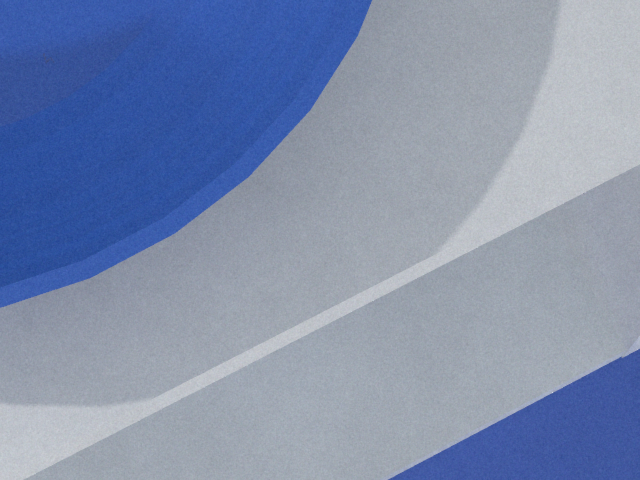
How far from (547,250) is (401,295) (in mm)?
49

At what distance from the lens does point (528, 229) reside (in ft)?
1.836

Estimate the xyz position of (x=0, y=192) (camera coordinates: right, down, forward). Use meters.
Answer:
(-0.051, -0.008, 0.278)

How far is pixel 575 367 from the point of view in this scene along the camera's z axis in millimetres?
547

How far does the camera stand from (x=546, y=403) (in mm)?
555

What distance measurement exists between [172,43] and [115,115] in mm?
16

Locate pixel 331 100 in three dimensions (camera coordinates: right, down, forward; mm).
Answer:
(2, -23, 294)

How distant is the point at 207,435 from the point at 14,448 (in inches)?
10.44

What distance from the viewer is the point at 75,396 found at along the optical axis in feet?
0.920

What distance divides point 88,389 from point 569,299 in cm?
29.6

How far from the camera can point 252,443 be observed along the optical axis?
0.541 meters

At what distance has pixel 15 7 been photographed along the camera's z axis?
11.58 inches

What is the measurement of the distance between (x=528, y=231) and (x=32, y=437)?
0.998 feet

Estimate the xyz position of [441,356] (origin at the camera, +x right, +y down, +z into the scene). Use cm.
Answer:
(3.8, 3.6, 54.8)

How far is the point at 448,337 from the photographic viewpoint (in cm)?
55.0

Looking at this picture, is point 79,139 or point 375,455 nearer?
point 79,139

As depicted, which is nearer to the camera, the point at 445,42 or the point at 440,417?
the point at 445,42

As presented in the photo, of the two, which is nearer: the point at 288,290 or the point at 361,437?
the point at 288,290

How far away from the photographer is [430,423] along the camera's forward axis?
21.36 inches

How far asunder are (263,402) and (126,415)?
0.264 metres

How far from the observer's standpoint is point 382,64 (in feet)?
0.970
